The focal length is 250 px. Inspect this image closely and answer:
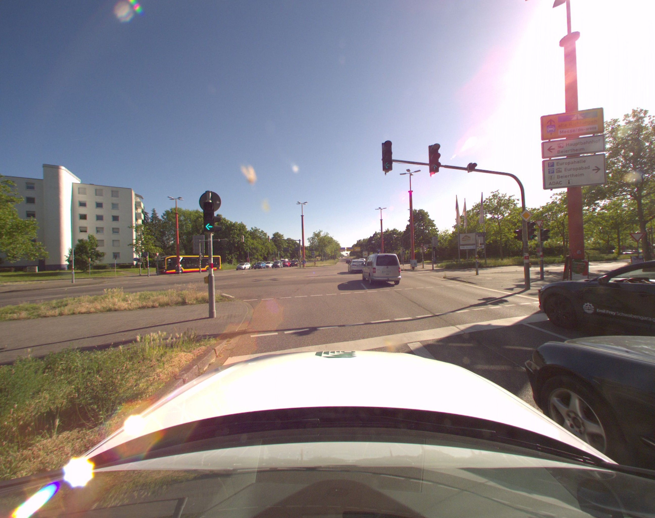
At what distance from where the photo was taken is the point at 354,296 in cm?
1020

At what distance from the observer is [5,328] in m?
6.39

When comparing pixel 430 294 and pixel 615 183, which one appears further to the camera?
pixel 615 183

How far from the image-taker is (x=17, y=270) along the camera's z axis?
45958mm

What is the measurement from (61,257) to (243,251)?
3706cm

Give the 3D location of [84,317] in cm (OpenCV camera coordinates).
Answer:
(-760, 180, 751)

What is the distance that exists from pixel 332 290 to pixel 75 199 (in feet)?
227

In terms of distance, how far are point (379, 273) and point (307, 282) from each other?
5.42 meters

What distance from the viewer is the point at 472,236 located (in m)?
33.9

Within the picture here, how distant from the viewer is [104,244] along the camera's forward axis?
54446 mm

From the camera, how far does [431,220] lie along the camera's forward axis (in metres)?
64.6

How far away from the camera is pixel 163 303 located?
30.1 ft

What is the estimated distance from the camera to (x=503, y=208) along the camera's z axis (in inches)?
1468

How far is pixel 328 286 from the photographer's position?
13916mm

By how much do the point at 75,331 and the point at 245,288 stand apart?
7985mm

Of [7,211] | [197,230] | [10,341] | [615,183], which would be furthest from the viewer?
[197,230]

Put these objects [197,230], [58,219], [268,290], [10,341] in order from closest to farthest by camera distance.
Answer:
[10,341] → [268,290] → [58,219] → [197,230]

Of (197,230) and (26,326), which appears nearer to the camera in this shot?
(26,326)

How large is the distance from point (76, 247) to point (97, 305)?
50490 millimetres

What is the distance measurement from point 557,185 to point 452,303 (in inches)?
262

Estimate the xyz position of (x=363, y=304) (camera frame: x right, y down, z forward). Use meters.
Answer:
(1.05, 1.56, 8.33)

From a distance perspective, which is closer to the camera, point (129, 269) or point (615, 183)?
point (615, 183)

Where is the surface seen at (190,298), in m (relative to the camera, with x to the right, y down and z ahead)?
(-5.53, 1.56, 9.57)
